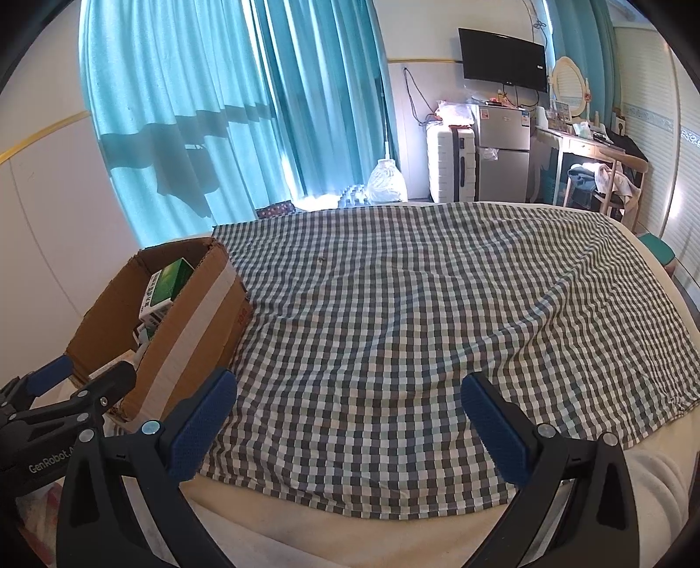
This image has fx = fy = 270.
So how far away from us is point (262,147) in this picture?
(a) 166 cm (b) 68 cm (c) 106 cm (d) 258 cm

(a)

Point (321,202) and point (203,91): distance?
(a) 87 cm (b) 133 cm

(b)

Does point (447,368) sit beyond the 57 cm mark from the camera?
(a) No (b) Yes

(a)

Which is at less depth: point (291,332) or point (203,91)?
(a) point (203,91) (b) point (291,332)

(b)

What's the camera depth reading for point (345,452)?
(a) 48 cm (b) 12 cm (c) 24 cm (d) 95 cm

(c)

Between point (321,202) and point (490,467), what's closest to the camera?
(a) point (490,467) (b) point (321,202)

(a)

